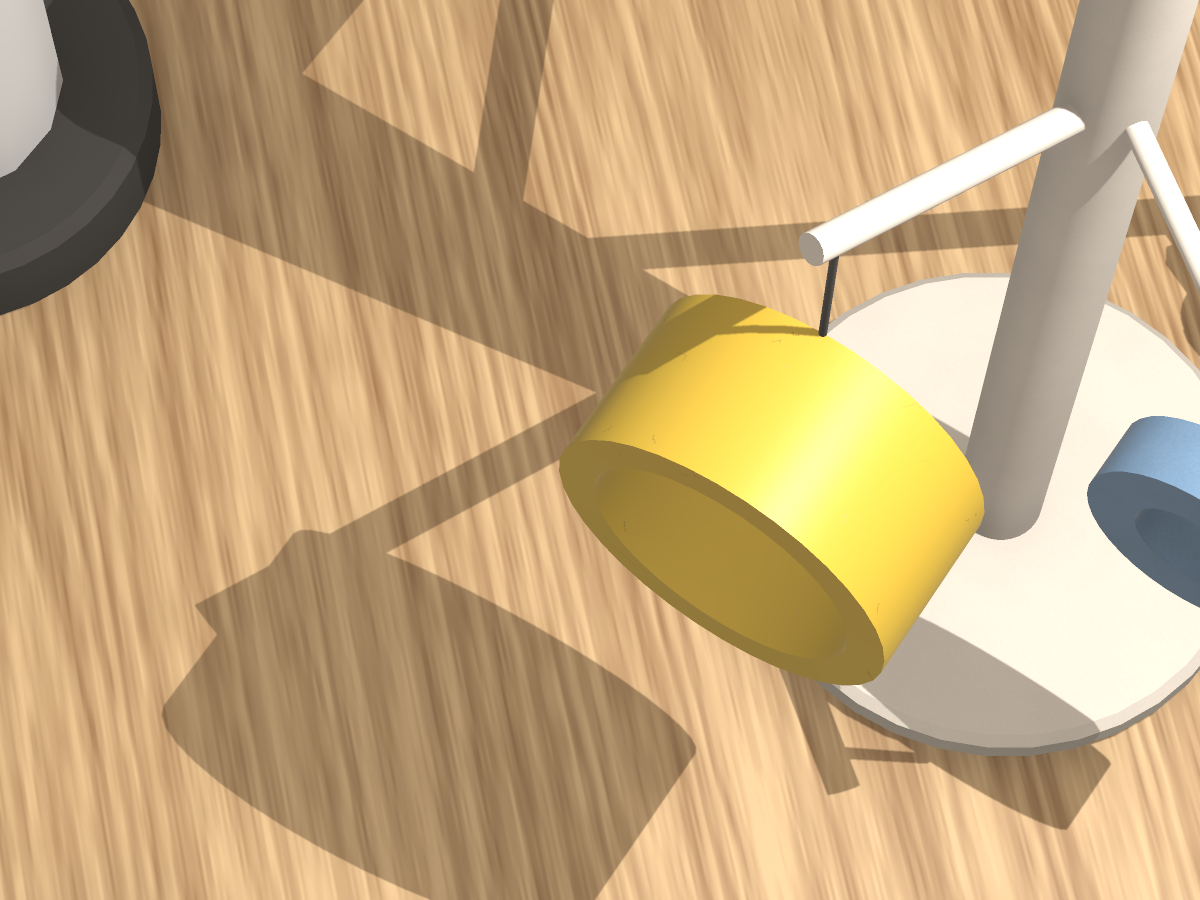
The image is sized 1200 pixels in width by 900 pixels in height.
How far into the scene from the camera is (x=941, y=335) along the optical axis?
3.830 feet

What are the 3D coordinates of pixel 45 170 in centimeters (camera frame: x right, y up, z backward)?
(-17.3, 8.7, -116.4)

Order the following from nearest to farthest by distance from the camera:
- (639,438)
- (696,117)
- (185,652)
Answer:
(639,438) < (185,652) < (696,117)

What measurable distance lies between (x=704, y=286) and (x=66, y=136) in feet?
0.679

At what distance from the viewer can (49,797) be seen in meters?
1.118

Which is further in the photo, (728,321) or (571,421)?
(571,421)

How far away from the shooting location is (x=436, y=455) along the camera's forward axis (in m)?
1.164

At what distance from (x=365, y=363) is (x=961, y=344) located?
0.616 ft

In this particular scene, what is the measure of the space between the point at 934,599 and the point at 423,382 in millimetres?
176

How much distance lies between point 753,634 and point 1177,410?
0.243m

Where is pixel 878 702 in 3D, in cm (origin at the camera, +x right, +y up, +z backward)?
(8.4, -7.6, -111.9)

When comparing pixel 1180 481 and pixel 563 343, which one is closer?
pixel 1180 481

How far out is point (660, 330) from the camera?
93.7 cm

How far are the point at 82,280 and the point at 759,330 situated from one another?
34.3 centimetres

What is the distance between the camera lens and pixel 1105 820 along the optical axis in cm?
111.9

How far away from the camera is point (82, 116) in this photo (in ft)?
3.843

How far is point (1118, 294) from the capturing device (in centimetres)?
118.9

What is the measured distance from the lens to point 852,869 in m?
1.112

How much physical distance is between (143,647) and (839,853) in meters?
0.221

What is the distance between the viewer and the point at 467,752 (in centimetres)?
112.5

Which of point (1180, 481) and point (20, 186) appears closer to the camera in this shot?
point (1180, 481)

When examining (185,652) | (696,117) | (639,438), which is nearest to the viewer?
(639,438)

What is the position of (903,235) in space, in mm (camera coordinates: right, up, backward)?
(98, 69, -1197)
